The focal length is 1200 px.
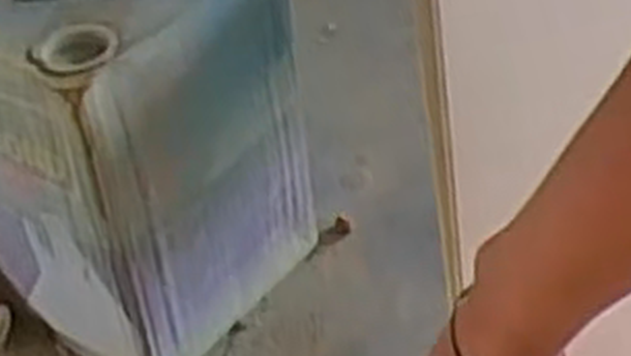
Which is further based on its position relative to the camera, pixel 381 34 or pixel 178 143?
pixel 381 34

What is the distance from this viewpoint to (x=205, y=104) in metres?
0.964

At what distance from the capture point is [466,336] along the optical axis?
512 millimetres

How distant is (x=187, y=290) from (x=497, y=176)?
61.4 cm

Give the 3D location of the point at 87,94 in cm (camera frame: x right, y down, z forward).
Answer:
(-15.4, -5.8, 84.9)

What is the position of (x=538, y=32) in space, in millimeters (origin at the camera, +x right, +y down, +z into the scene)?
(273, -179, 1446)

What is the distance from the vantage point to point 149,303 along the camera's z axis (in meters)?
0.999

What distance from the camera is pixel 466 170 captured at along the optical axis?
1.540m

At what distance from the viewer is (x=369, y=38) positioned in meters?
1.449

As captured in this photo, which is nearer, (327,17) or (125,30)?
(125,30)

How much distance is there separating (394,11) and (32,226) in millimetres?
611

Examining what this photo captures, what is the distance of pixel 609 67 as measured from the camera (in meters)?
1.495

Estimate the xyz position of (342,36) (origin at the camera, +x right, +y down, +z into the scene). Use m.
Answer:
(0.032, -0.171, 1.445)

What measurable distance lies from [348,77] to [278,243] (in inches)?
14.15

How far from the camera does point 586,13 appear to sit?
4.713 feet

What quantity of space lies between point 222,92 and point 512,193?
0.670 metres

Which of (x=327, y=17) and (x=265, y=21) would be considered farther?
(x=327, y=17)

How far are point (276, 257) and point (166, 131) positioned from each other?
24.1 centimetres

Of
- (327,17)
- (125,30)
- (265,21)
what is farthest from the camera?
(327,17)

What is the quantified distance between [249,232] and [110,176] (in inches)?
8.35

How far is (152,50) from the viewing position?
34.32 inches

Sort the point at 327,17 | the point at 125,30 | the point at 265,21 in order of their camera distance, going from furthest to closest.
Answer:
1. the point at 327,17
2. the point at 265,21
3. the point at 125,30

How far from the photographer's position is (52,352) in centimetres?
111.2
